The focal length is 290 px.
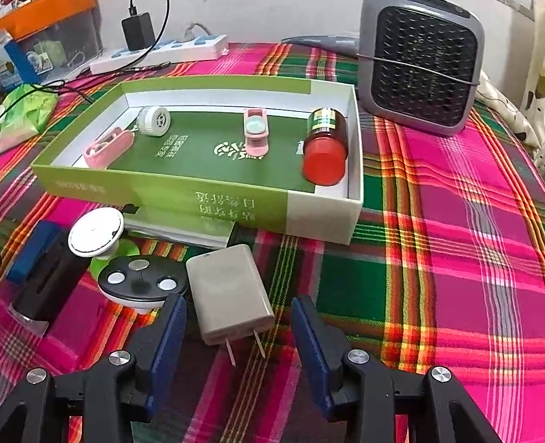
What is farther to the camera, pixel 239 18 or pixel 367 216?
pixel 239 18

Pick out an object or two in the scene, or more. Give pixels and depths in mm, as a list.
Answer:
- red-capped bottle (325, 146): 173 mm
- grey plug adapter (228, 290): 122 mm
- green open box (313, 215): 149 mm
- black-and-white disc (144, 283): 124 mm
- black block (50, 280): 123 mm
- grey fan heater (421, 59): 194 mm

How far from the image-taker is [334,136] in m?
0.178

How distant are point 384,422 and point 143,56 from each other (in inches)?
20.11

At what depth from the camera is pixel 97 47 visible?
548 millimetres

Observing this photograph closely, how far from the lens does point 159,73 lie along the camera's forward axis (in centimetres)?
36.4

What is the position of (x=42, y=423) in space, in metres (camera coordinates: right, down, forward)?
(-0.052, 0.048, 0.039)

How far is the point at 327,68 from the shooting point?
356 millimetres

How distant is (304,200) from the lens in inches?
5.56

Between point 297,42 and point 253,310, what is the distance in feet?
1.544

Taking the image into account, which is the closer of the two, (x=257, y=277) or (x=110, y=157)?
(x=257, y=277)

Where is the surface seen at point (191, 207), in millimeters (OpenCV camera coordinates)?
(-47, -8, 164)

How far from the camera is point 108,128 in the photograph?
0.253 m

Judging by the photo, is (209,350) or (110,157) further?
(110,157)

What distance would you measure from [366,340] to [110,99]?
1.000ft

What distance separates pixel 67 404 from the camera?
0.174ft

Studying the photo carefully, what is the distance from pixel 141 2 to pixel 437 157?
2.269 feet

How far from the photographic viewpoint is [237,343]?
125 millimetres
